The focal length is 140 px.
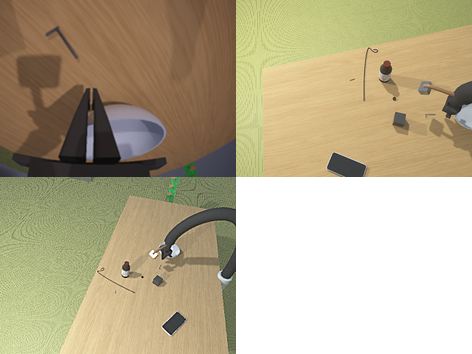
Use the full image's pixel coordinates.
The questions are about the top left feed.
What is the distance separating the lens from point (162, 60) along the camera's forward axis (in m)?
0.167

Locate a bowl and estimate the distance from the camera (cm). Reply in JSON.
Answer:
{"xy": [129, 130], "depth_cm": 25.7}

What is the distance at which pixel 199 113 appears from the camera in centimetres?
27.3

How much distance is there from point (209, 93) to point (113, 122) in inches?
7.29

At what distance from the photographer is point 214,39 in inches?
6.11

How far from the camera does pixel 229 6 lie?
12.4 cm

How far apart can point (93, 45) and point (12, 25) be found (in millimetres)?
90

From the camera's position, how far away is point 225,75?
0.208 metres

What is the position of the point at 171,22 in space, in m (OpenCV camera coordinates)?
(0.060, -0.068, 0.134)

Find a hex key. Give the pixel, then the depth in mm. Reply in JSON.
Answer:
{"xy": [64, 39], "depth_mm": 127}

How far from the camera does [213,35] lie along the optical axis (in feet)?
0.495

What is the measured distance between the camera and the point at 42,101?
18.7 cm

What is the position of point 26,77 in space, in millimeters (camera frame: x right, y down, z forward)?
(-116, -13, 154)

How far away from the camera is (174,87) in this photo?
204mm
